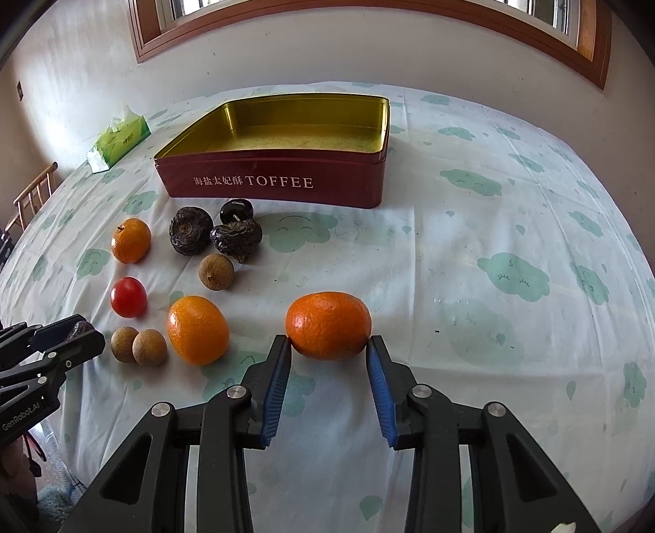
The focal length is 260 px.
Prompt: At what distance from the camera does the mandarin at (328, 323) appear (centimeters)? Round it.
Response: 10 centimeters

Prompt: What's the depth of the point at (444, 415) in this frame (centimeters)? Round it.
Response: 6 centimeters

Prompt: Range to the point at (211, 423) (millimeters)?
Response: 59 millimeters

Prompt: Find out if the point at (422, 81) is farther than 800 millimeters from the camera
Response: nope

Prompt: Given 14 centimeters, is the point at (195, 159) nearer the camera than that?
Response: nope

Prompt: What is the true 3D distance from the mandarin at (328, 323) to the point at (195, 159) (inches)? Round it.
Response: 8 inches

